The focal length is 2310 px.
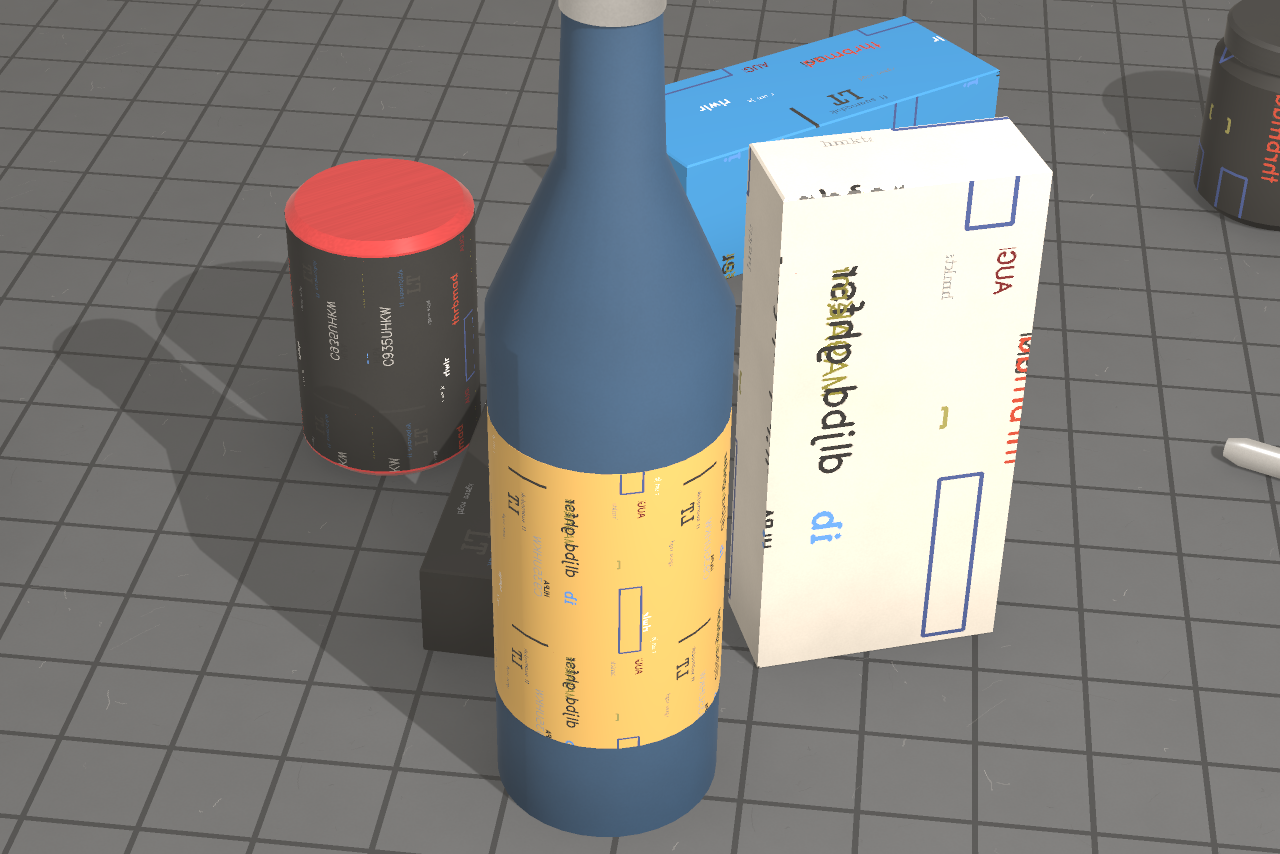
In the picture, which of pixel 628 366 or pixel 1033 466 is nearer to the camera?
pixel 628 366

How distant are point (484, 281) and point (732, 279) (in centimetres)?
11.5

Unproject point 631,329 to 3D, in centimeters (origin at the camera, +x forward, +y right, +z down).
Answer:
(66.5, -0.2, -2.8)

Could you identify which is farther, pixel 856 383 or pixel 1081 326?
pixel 1081 326

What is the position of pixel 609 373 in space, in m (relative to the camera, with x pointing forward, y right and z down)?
(0.667, -0.009, -0.015)

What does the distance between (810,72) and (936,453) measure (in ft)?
1.122

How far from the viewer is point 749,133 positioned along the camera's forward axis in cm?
104.7

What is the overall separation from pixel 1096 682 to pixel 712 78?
1.256 ft

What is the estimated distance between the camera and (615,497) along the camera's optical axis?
0.693 metres

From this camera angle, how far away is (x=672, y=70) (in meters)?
1.248

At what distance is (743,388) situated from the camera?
81.2 centimetres

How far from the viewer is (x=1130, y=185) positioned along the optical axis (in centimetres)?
114.9

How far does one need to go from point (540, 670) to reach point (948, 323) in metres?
0.180

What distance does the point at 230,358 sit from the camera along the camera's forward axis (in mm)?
1010

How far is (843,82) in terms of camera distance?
109.0 cm

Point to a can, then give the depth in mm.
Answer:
(385, 314), 891 mm

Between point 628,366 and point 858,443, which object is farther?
point 858,443

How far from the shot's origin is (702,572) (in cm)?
72.7
